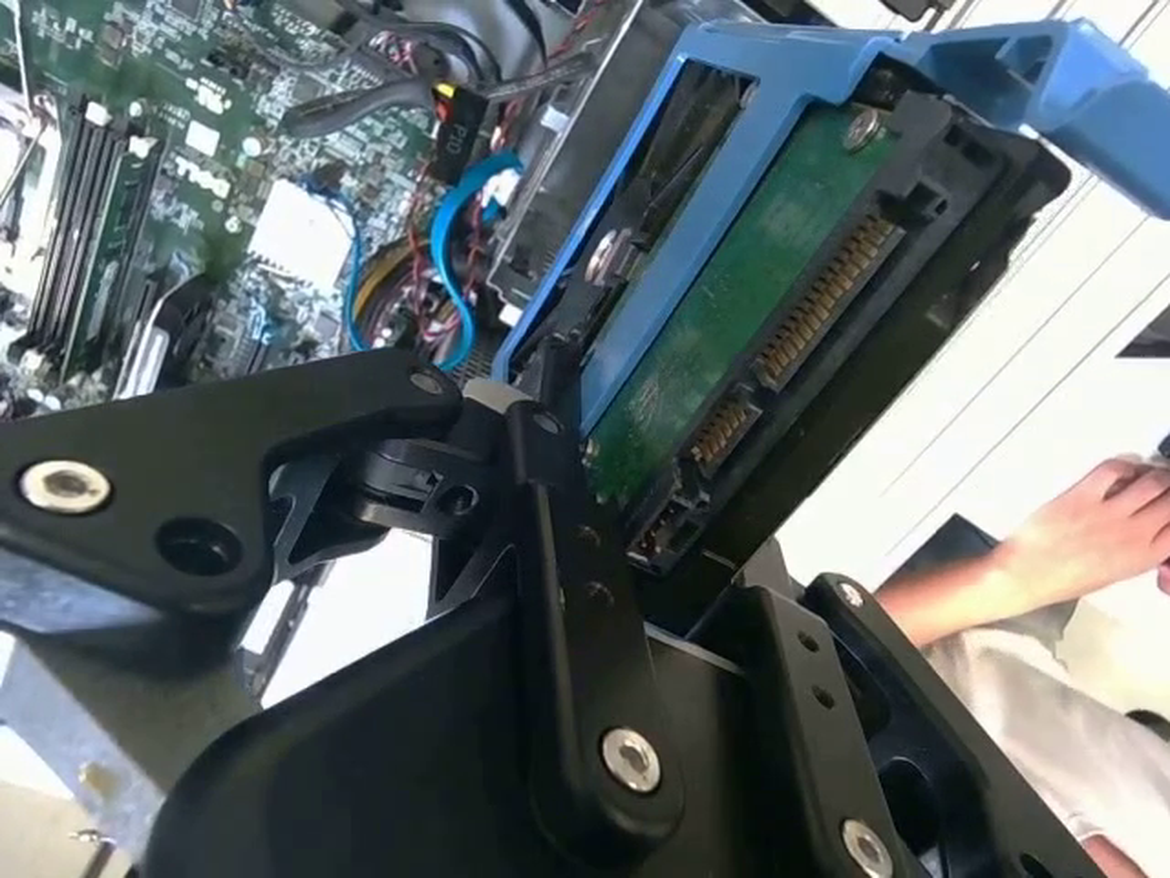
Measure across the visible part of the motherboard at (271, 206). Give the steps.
Physical size ≈ 18.4 cm
Endpoints: (46, 206), (415, 206)
Size in the image = 415 - 46 = 369 px
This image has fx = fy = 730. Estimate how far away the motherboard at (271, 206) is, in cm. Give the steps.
Depth = focal length * physical size / size in the image = 730 * 18.4 / 369 = 36.4 cm
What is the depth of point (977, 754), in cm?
9.4
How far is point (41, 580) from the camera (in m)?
0.059
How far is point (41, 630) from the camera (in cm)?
6.2
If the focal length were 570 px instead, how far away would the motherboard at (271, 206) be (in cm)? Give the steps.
Depth = focal length * physical size / size in the image = 570 * 18.4 / 369 = 28.4 cm
